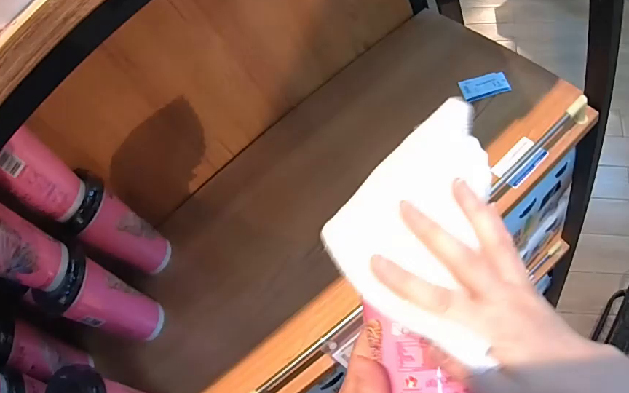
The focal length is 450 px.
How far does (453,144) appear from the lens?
260mm

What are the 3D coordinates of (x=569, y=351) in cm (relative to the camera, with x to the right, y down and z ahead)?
(14.8, 9.0, 22.0)

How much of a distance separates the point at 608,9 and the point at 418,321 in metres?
0.39

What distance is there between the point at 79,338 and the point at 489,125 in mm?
680

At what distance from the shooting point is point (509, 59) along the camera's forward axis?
577mm

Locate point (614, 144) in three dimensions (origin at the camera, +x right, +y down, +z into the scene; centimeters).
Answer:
(135.7, -25.2, 170.0)

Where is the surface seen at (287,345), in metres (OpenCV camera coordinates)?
(-0.031, 0.170, 0.492)

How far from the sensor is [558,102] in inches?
20.12

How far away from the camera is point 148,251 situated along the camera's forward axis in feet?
1.95

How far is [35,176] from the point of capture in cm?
42.7

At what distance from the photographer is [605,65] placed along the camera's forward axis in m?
0.43

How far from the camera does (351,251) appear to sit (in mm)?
244

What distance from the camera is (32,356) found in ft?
1.59

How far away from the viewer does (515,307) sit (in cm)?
22.8
